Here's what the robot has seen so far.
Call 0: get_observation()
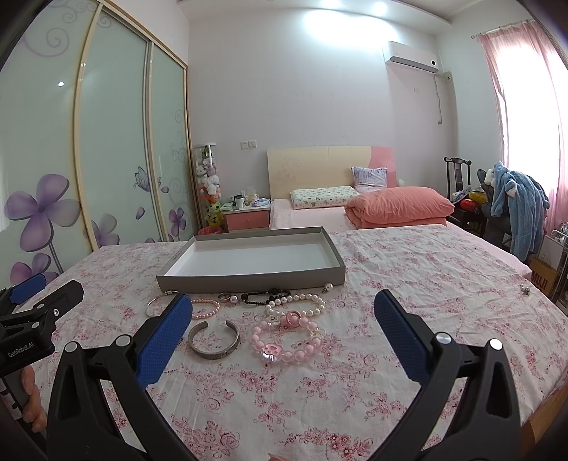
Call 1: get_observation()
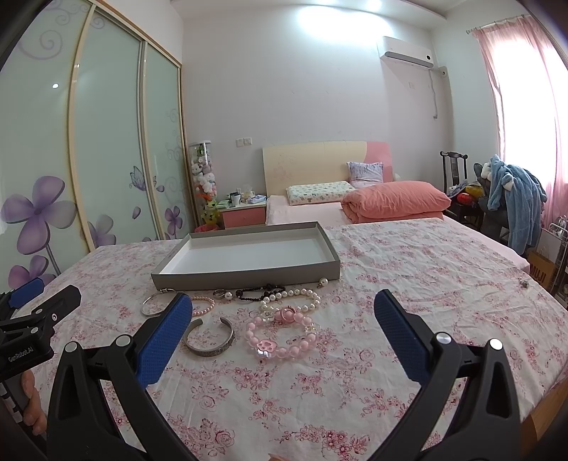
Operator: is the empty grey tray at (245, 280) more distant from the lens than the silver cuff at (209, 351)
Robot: Yes.
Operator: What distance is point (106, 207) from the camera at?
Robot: About 1.0 m.
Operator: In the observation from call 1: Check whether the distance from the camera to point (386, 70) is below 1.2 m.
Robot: No.
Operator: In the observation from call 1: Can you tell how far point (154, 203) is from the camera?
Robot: About 1.6 m.
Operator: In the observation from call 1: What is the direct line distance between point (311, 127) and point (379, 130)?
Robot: About 0.9 m.
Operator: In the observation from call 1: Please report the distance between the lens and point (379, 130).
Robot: About 2.3 m.
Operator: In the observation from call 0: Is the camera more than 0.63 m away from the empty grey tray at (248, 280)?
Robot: No.
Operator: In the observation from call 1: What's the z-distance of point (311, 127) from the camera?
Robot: About 2.3 m.
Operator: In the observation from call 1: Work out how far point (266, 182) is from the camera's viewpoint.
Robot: About 2.3 m.
